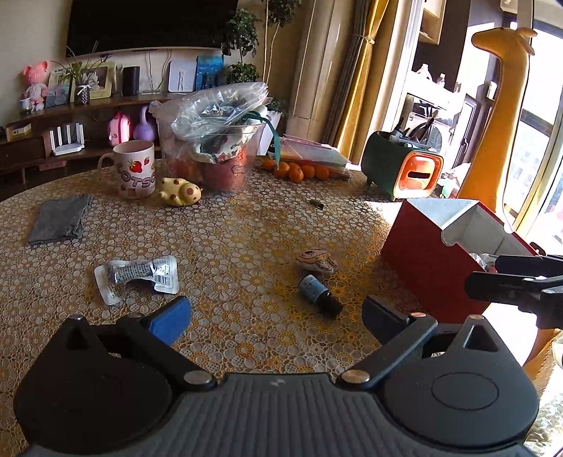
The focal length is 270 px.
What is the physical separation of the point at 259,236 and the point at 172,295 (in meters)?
0.177

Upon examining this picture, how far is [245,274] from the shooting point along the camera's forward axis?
354mm

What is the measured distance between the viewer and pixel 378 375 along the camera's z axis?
5.9cm

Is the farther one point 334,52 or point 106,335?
point 334,52

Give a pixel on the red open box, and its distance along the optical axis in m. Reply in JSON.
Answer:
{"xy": [429, 255], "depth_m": 0.345}

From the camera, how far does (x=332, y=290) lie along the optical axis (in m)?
0.356

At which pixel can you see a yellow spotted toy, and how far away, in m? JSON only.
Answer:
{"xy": [179, 190], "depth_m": 0.437}

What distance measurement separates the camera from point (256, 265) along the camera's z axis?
372 millimetres

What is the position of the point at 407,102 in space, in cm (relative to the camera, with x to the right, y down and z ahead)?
(92.9, -92.4, 166.4)

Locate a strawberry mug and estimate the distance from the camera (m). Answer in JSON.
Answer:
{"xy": [134, 168], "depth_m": 0.423}

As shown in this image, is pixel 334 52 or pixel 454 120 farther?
pixel 454 120

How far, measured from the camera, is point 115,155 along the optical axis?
407 millimetres

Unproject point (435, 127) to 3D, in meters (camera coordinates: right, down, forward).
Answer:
(1.264, -0.836, 1.838)

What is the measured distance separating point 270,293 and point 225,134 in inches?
12.31

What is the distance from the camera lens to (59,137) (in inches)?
51.53

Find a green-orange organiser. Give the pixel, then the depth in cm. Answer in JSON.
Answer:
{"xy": [406, 167], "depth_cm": 58.5}

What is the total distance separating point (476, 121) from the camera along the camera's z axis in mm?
2168

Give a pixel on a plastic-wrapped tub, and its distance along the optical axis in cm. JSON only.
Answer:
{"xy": [215, 145], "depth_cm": 47.7}

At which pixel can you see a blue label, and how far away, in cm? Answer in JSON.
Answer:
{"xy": [317, 292], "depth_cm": 31.9}

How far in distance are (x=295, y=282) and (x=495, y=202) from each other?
2.685 feet

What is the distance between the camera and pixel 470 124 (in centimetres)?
217.9

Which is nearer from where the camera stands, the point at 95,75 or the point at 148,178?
the point at 148,178

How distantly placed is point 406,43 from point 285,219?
1710 mm
